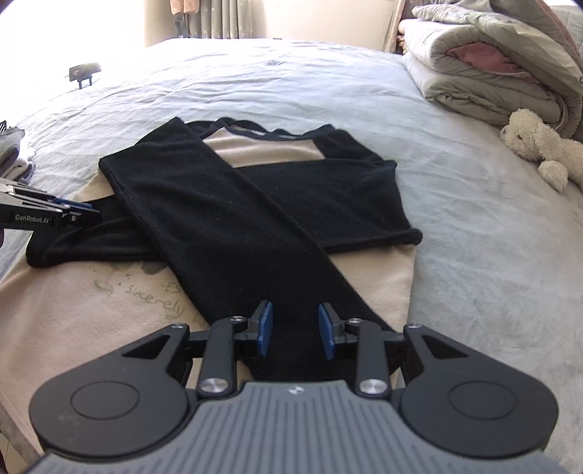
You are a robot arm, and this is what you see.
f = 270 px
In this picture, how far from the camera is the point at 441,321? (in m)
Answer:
0.18 m.
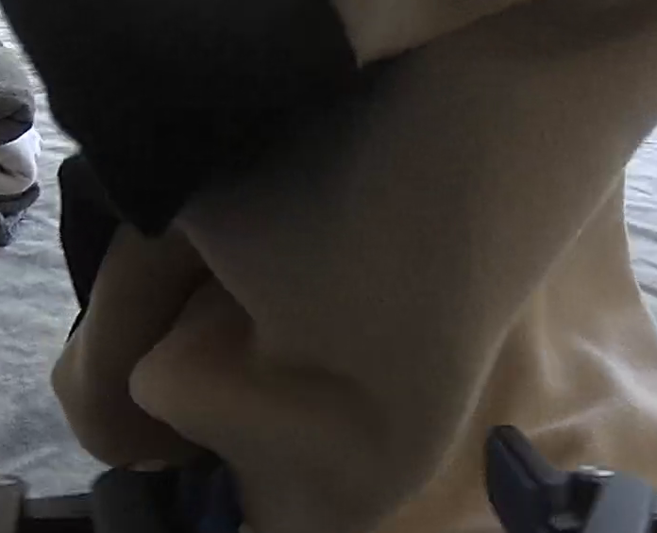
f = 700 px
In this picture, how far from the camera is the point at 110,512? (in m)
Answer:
0.08 m.
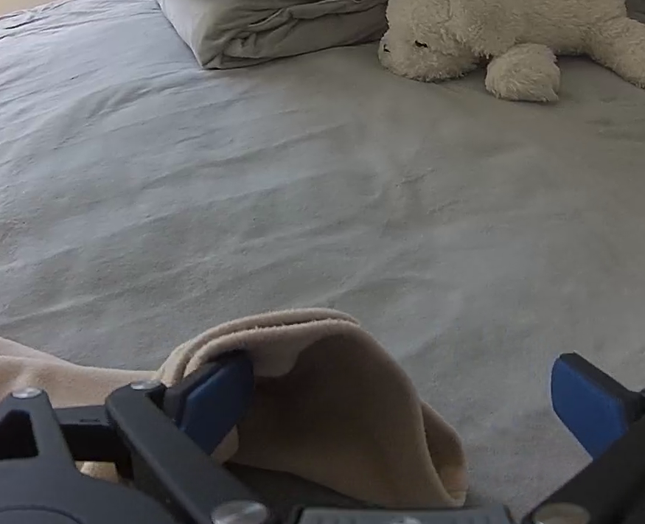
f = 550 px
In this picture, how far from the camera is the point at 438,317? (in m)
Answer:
0.30 m.
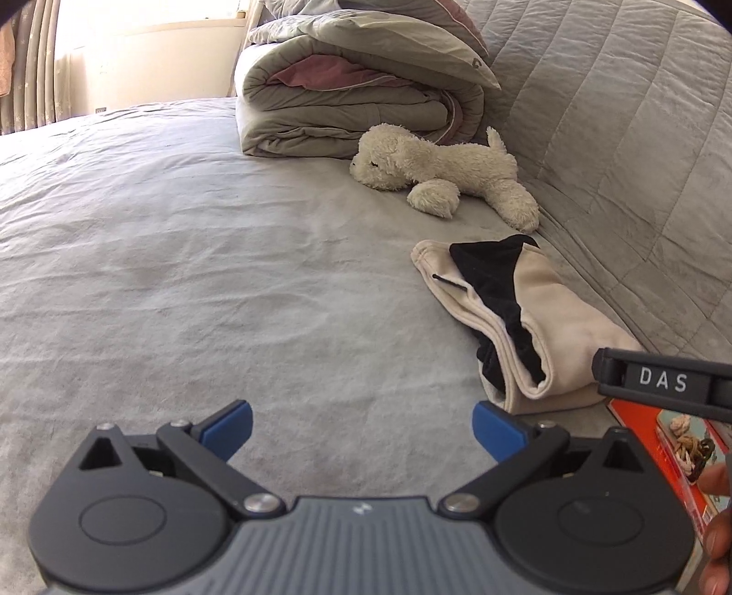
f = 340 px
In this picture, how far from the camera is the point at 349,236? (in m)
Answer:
0.40 m.
